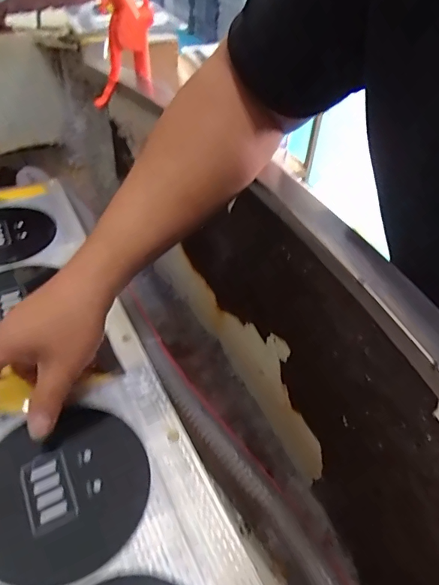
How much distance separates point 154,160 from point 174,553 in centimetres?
28.3

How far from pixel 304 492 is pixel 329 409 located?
0.140 meters

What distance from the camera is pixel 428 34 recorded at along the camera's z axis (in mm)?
258

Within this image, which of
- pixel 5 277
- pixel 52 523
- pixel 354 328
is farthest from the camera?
pixel 5 277

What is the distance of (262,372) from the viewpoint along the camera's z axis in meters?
0.553

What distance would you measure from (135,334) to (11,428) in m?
0.132

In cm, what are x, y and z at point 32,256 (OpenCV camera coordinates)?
(-22.0, -4.3, 51.3)

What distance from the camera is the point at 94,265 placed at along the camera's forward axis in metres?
0.340

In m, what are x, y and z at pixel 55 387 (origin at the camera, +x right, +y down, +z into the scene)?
(-0.125, 0.072, 0.336)

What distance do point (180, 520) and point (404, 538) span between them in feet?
0.583

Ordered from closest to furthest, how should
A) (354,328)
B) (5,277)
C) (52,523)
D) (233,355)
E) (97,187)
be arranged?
(52,523), (354,328), (5,277), (233,355), (97,187)

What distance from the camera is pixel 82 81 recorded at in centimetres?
72.6

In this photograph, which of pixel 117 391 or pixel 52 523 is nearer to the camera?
pixel 52 523

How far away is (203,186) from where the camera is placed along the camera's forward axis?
35.0cm

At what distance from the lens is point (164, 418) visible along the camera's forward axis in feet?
1.228

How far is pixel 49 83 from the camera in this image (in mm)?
757

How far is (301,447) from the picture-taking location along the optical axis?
0.507 meters

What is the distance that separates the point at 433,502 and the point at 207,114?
32.7 cm

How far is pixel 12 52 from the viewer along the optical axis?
2.186 feet

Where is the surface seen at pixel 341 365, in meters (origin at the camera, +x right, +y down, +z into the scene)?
(0.107, 0.064, 0.385)

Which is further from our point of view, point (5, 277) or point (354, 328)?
point (5, 277)

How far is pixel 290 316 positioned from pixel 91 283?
20.3 cm
